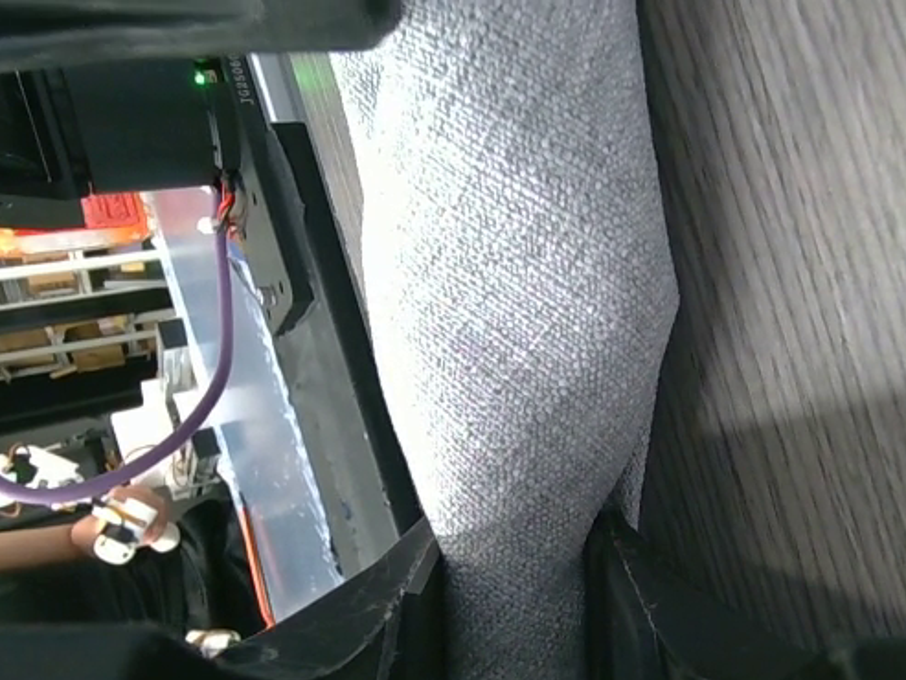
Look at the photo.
In 3D, how far are the fingertips from the cloth located at (522, 298)? In centimeters, please. Leave out the unit.
6.3
